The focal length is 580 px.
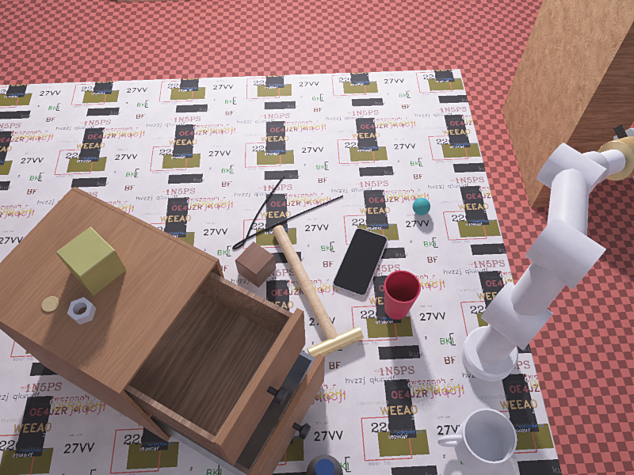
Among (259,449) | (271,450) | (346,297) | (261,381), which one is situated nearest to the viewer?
(261,381)

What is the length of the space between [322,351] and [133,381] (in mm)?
353

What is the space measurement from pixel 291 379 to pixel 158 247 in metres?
0.37

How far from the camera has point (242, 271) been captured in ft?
3.96

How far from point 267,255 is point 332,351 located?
235mm

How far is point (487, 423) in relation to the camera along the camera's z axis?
106.3 centimetres

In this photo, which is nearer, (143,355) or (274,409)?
(143,355)

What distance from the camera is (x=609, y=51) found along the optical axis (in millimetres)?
1735

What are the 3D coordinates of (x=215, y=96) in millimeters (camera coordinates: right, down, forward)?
(-264, -365, 1505)

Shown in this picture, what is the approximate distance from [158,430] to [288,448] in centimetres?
23.2

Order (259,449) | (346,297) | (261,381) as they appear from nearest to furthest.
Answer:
(261,381) → (259,449) → (346,297)

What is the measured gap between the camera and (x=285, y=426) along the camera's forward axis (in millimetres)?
930

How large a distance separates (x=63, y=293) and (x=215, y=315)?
0.832ft

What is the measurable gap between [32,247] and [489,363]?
823 mm

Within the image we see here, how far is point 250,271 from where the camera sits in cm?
117.5

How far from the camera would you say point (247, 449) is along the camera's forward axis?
1.04 meters

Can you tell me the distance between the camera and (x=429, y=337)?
1.16 metres

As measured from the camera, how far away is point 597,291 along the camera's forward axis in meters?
2.19

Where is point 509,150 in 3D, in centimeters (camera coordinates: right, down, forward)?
(84.9, -38.5, 255.1)

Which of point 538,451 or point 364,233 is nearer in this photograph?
point 538,451

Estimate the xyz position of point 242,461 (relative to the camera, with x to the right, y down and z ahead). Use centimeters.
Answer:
(-13.2, 39.7, 102.4)

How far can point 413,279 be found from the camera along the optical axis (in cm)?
112.1
